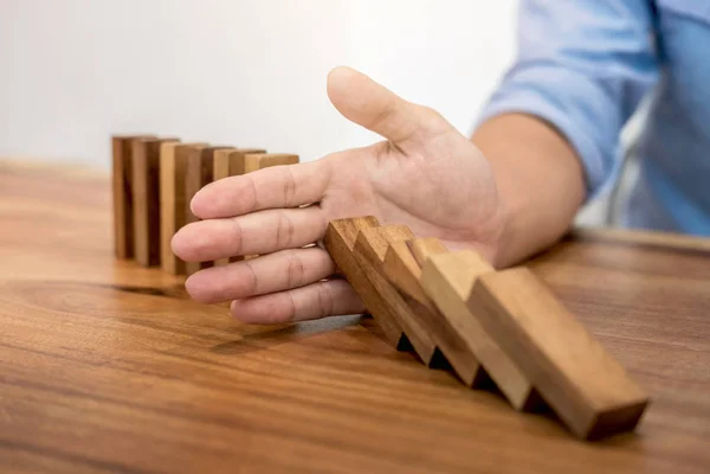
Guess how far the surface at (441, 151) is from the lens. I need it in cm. Its depth is about 51.0 cm.
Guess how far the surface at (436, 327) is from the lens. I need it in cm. Its depth is about 41.9 cm.
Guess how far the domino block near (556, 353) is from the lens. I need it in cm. Its depth is about 37.2 cm.
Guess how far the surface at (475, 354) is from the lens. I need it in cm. Its depth is about 40.1 cm.
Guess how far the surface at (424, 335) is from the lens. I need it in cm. Its depth is about 42.7 cm.
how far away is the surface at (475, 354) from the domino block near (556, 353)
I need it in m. Best guess: 0.037 m.
